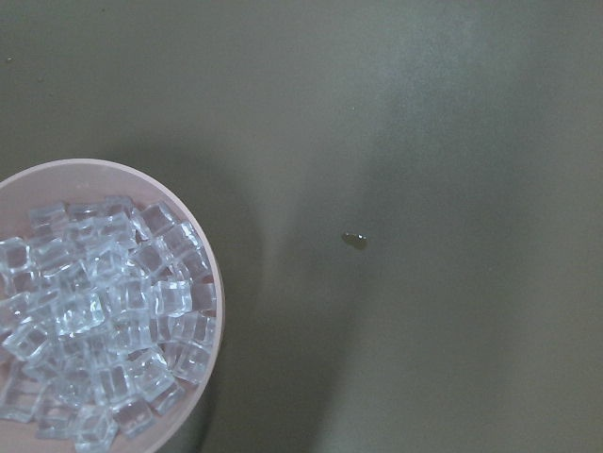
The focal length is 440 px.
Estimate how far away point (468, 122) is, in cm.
36.7
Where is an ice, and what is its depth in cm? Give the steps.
Position in the image: (133, 414)
Opposite edges: (125, 402), (141, 431)
Span in pixels = √((141 − 125)² + (431 − 402)²) = 33 px
Actual span ≈ 2.4 cm
Depth = focal length × actual span ÷ span in pixels = 440 × 2.4 ÷ 33 = 32.0 cm
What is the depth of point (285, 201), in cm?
36.9
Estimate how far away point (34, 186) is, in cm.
30.2
